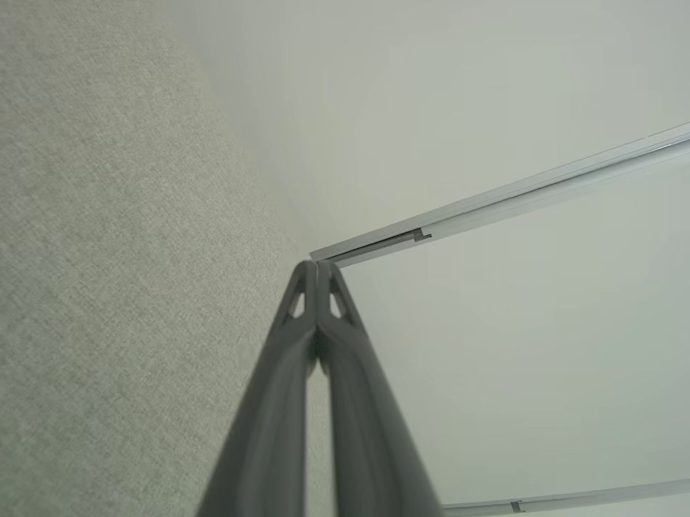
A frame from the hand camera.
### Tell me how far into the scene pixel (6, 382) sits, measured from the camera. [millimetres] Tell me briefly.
The camera sees pixel (6, 382) at a depth of 121 mm.

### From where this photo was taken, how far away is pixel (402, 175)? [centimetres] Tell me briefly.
The camera sees pixel (402, 175) at a depth of 64.4 cm.

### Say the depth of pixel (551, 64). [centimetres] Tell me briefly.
Along the camera's viewing axis, pixel (551, 64) is 52.6 cm out.

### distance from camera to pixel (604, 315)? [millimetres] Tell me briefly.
Pixel (604, 315) appears at a camera distance of 692 mm.

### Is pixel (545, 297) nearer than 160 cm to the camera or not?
Yes

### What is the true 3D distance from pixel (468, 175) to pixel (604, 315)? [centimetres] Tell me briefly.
The actual distance between pixel (468, 175) and pixel (604, 315) is close to 38.5 cm.

